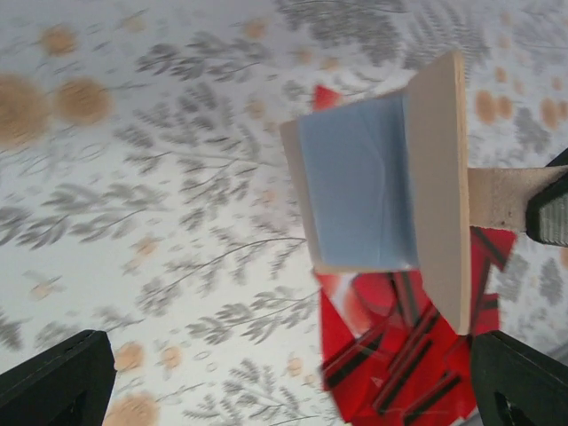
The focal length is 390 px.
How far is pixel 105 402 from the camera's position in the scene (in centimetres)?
9.4

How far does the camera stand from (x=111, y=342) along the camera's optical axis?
0.781 feet

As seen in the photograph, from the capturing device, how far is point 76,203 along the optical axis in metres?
0.232

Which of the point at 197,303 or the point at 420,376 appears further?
the point at 420,376

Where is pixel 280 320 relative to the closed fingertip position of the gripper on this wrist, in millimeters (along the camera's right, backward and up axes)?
(-5, -202, -49)

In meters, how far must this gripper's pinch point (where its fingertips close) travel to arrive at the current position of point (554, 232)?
0.095

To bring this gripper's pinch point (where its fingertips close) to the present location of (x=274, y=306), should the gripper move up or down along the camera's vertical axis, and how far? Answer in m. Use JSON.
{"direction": "down", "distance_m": 0.038}

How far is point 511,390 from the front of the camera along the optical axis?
0.256ft

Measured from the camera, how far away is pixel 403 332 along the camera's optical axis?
353mm

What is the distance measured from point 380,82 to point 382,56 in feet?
0.087

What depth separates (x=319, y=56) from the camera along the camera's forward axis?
32.9 centimetres

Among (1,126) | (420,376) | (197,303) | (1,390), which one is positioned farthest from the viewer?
(420,376)

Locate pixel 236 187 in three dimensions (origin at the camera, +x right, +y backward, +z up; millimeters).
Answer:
(-35, -285, 19)

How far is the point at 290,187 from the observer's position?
1.011 feet

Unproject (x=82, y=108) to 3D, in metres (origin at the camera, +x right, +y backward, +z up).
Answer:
(-0.125, -0.236, 0.065)

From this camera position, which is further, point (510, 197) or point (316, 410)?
point (316, 410)

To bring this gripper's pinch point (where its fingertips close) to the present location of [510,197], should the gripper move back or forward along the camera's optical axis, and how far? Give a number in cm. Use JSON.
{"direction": "forward", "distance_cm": 3.7}

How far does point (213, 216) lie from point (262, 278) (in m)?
0.060

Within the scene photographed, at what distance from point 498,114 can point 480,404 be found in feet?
1.491

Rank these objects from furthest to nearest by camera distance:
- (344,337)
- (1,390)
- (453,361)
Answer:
(453,361) → (344,337) → (1,390)

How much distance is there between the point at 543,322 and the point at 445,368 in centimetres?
20.1

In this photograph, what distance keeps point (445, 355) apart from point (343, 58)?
0.993 ft

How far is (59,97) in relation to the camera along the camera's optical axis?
0.230 meters

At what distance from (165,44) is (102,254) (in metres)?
0.148

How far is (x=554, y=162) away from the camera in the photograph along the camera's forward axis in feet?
0.442

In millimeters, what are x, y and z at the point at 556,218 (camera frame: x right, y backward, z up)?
(89, -124, -2)

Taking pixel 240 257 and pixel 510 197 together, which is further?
pixel 240 257
